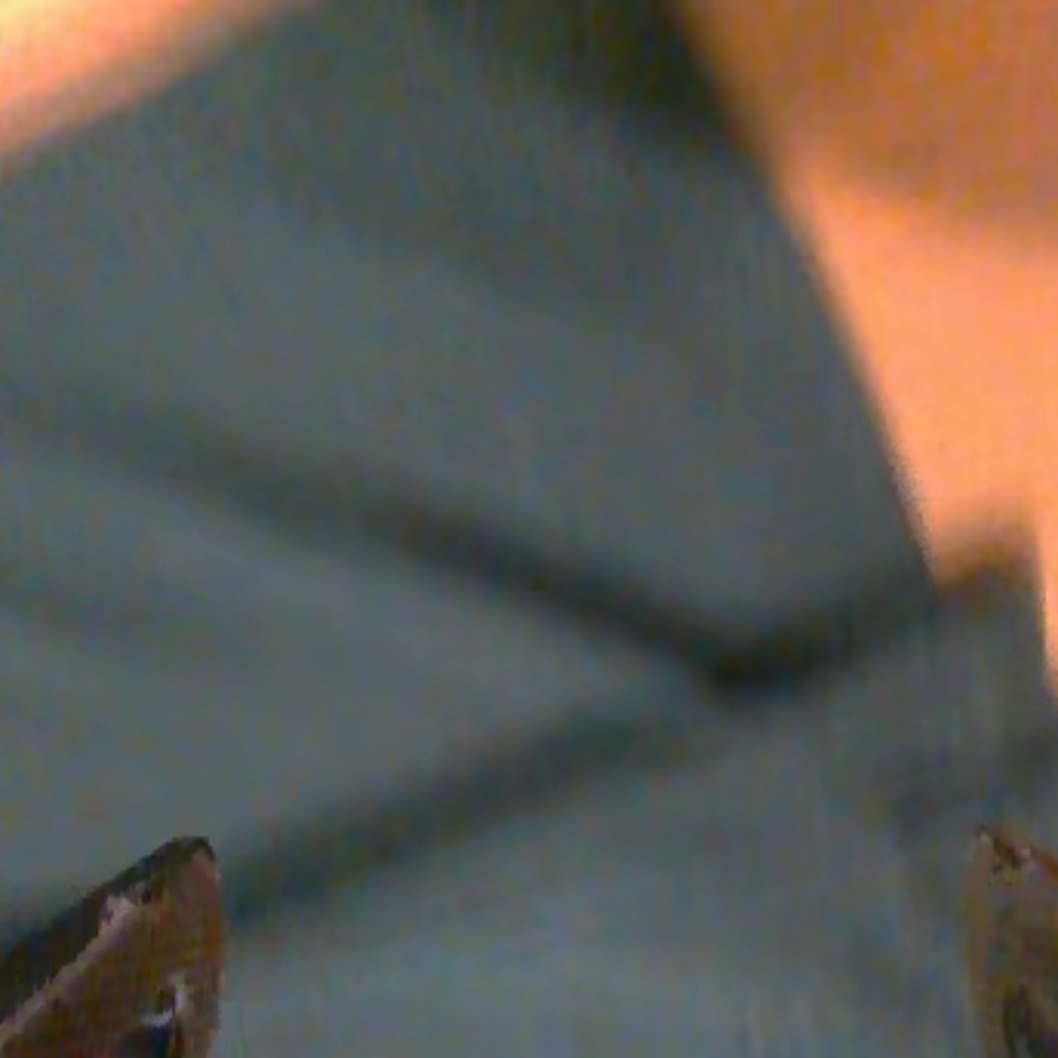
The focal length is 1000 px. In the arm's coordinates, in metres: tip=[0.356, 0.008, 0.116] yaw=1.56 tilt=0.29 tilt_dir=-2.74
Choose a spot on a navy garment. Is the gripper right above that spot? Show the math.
Navy garment: pixel (281, 505)
Where the gripper would land: (657, 611)
Error right in the picture: about -0.086 m
Error up in the picture: about 0.022 m
Picture right, in the arm's axes = (cos(yaw), sin(yaw)) = (cos(1.56), sin(1.56)) = (0.011, 1.000)
Picture up, in the arm's axes = (-sin(yaw), cos(yaw)) = (-1.000, 0.011)
Move = error right * picture right + error up * picture up = -0.086 * (0.011, 1.000) + 0.022 * (-1.000, 0.011) = (-0.023, -0.086) m
New position = tip + move = (0.356, 0.008) + (-0.023, -0.086) = (0.333, -0.078) m
Distance to move = sqrt((-0.023)^2 + (-0.086)^2) = 0.089 m
Lined up (within 0.02 m)? 0.089 >= 0.02, so no
